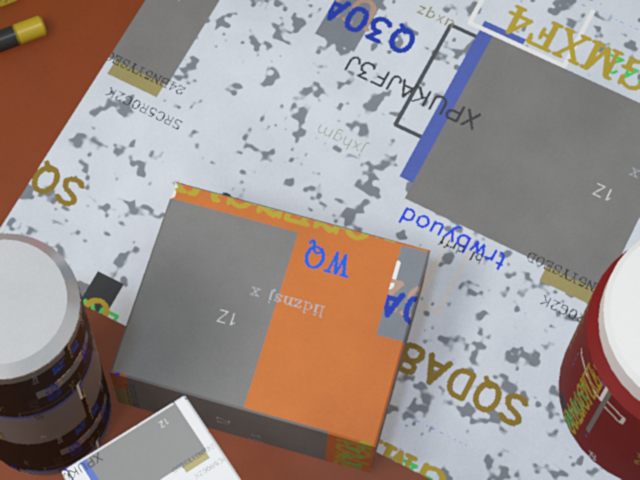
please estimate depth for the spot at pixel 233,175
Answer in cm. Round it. 77
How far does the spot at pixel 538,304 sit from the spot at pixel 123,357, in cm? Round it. 18
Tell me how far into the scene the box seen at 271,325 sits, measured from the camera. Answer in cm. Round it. 70
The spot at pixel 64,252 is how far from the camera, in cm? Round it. 75
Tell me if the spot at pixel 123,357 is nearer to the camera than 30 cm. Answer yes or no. No.
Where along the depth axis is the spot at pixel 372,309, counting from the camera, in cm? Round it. 70
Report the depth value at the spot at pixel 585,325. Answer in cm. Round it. 67
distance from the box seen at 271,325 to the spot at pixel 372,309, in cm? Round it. 4
